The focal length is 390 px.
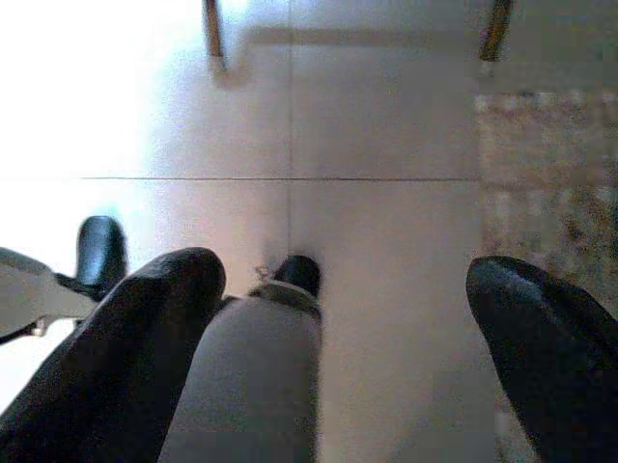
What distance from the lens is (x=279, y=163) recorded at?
0.606m

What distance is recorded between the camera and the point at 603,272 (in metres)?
0.623

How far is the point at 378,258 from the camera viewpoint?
1.997ft

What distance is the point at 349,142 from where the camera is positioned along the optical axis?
60.9 cm

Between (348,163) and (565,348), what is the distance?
55.6cm

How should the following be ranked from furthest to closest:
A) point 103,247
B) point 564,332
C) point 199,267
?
point 103,247
point 199,267
point 564,332

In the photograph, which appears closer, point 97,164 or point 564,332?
point 564,332

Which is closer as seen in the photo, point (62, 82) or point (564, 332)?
point (564, 332)

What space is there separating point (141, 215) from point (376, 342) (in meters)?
0.415

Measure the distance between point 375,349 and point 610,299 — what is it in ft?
1.273

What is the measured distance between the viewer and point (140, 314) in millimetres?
67

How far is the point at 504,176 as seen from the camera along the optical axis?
0.624 meters

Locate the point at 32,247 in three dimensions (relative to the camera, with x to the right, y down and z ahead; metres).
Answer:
(-0.429, 0.031, 0.599)

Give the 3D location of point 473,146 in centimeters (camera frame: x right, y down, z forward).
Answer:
(26.2, -13.0, 62.2)

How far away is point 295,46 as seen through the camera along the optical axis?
0.608m

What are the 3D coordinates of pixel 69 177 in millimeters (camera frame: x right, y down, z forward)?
(-376, -77, 605)

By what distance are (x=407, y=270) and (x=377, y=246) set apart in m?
0.062

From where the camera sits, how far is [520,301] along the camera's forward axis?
7.8cm

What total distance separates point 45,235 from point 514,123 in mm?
761

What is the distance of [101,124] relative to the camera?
0.607 m

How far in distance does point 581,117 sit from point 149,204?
70.3 centimetres

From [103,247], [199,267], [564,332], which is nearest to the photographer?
[564,332]

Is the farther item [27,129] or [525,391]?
[27,129]
